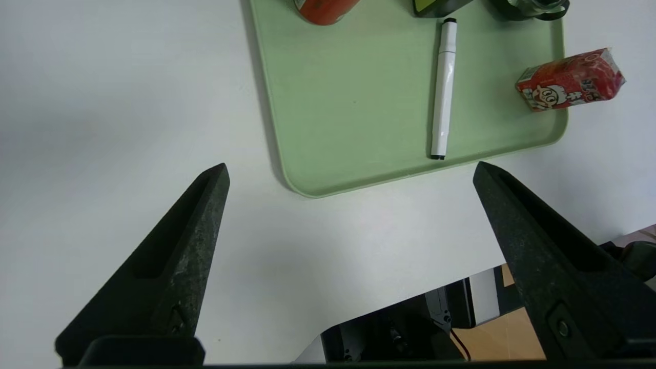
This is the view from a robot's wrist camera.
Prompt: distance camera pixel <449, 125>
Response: 374 mm

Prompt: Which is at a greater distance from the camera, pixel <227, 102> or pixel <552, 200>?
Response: pixel <552, 200>

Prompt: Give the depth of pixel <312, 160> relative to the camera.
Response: 329 mm

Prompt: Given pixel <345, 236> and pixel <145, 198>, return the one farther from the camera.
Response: pixel <345, 236>

